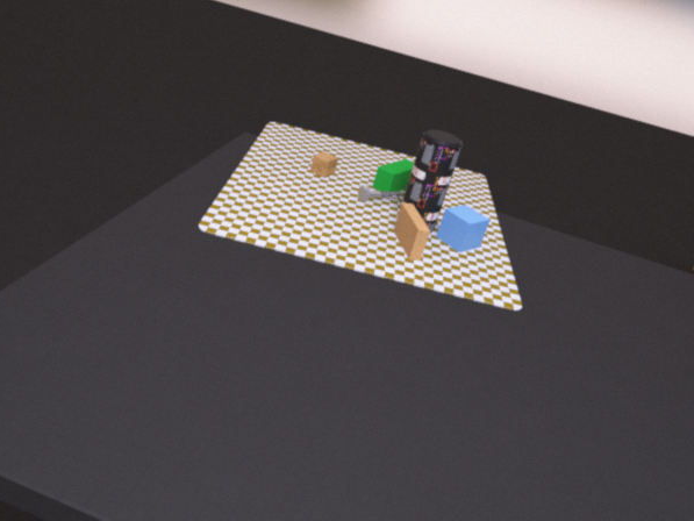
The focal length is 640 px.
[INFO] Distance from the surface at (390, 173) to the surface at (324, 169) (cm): 10 centimetres
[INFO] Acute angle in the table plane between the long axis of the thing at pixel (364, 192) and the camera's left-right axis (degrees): 21 degrees
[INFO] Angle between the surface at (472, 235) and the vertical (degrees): 1 degree
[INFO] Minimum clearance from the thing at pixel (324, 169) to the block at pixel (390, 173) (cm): 6 centimetres
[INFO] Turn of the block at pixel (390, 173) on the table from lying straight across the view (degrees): 52 degrees
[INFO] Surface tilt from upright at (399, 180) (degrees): 1 degree
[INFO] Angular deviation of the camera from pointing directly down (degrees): 61 degrees
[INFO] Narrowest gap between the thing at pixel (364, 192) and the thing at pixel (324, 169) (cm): 7 centimetres
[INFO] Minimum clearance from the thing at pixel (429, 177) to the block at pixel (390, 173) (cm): 7 centimetres
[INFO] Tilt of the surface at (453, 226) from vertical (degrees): 0 degrees
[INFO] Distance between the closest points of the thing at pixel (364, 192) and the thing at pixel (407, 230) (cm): 8 centimetres
